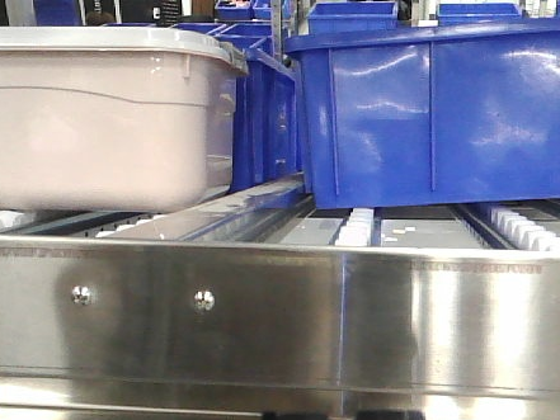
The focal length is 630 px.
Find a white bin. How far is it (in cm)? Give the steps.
Pixel: (70, 121)
Endpoints: (88, 27), (88, 209)
Size in pixels = 209 - 27 = 182 px
Real size: about 15.2 cm
Distance from the camera = focal length * real size / size in pixels = 630 * 15.2 / 182 = 52.6 cm
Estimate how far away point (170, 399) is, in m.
0.298
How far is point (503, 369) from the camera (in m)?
0.281
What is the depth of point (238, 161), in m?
0.809
